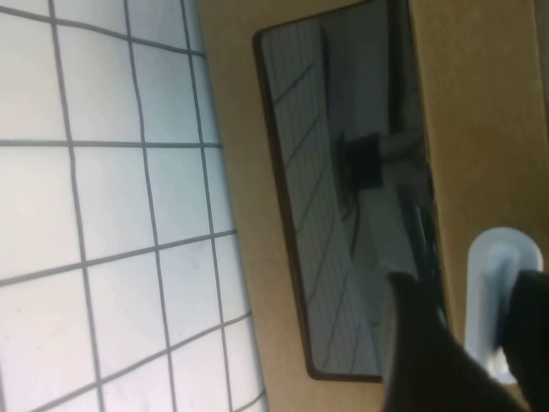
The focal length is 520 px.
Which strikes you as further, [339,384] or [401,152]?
[339,384]

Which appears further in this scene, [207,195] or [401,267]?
[207,195]

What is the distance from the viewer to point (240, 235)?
28.7 centimetres

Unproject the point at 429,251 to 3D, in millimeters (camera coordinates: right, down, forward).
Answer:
(75, 18, 241)

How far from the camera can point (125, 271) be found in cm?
22.8

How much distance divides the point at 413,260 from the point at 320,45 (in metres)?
0.11

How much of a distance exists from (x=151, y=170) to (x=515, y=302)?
175 millimetres

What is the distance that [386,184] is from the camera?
248 millimetres

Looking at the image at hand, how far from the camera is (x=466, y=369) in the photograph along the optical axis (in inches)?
3.03

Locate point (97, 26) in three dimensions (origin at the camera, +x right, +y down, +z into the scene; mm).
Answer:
(-74, -80, 226)

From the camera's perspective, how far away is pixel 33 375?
0.618 feet

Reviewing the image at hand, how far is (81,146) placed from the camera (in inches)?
8.41

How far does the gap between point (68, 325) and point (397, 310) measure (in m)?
0.15

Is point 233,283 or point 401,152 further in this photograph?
point 233,283

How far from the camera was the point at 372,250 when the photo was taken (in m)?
0.26

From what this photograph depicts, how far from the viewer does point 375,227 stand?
0.832 feet

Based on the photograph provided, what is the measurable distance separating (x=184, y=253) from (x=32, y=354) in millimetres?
88
